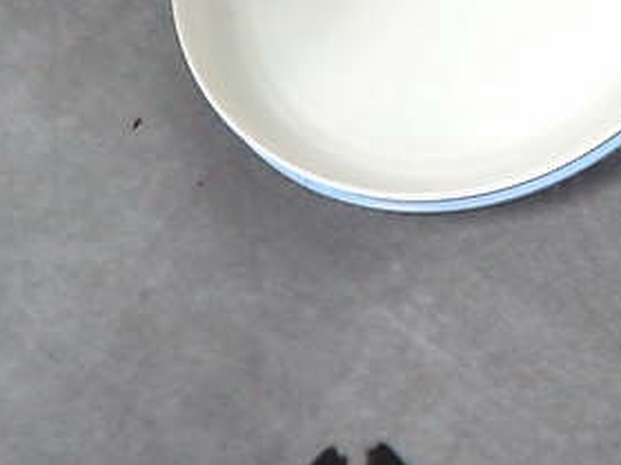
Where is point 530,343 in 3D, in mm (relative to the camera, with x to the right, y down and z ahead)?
(72, 36, 324)

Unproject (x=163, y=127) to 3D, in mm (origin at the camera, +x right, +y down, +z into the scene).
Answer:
(-59, -42, 409)

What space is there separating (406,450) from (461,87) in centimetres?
12.9

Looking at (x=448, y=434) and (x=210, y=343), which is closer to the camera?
(x=448, y=434)

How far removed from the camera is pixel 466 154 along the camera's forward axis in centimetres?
34.4

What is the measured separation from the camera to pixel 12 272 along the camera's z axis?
0.409 metres

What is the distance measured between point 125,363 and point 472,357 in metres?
0.131

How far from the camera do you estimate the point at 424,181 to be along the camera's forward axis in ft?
1.122

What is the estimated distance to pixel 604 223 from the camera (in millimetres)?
329

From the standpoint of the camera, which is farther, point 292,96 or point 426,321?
point 292,96

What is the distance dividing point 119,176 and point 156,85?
4.2cm

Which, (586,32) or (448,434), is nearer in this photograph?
(448,434)

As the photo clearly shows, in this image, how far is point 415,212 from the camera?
0.355m

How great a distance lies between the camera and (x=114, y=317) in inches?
15.19

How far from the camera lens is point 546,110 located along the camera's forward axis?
0.341m

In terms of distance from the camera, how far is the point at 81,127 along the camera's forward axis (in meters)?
0.423

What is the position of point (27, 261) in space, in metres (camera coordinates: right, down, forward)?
(-0.113, 0.012, 0.409)

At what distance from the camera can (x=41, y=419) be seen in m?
0.382

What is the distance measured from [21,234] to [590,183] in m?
0.227

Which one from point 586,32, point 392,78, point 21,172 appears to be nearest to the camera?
point 586,32

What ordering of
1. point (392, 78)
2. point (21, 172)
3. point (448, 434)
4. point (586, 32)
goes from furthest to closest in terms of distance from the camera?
point (21, 172)
point (392, 78)
point (586, 32)
point (448, 434)

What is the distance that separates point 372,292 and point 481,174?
0.185 feet
